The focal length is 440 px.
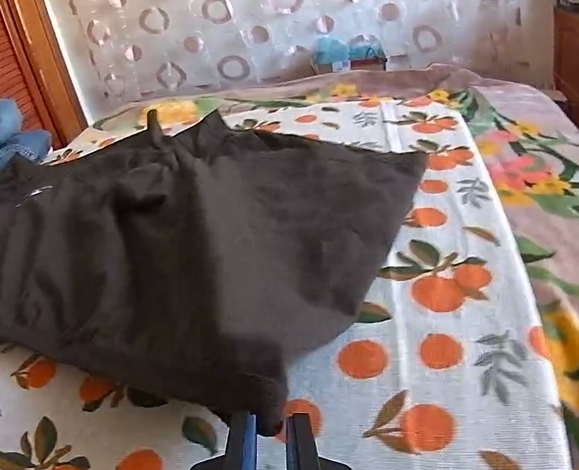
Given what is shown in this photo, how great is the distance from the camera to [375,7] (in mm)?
1820

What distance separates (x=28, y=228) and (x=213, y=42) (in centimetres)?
192.8

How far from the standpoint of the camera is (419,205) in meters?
0.271

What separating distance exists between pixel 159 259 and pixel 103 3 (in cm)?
221.5

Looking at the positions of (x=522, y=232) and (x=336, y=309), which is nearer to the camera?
(x=336, y=309)

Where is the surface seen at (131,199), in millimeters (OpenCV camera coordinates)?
(-111, -28, 298)

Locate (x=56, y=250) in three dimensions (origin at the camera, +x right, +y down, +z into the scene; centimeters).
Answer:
(-16.3, 0.6, 28.1)

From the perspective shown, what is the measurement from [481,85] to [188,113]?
0.907m

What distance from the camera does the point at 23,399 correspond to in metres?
0.190

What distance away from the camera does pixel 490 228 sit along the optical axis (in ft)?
0.796

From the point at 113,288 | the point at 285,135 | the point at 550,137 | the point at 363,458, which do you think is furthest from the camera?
the point at 550,137

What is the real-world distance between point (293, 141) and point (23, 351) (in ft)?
0.825

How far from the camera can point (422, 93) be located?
1201 millimetres

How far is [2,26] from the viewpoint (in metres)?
1.060

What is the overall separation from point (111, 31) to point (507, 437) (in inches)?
93.50

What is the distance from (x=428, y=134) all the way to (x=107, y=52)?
2175 millimetres

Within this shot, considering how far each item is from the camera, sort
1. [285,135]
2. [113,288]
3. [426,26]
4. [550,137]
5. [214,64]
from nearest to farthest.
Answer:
1. [113,288]
2. [285,135]
3. [550,137]
4. [426,26]
5. [214,64]

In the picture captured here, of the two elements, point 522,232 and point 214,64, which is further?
point 214,64

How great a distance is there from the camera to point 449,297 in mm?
204

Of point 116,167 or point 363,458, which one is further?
point 116,167

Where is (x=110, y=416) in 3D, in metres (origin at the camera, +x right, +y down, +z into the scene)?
(-0.081, 0.080, 0.175)

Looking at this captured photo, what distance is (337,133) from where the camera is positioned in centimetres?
37.7

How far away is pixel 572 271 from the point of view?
0.553 meters
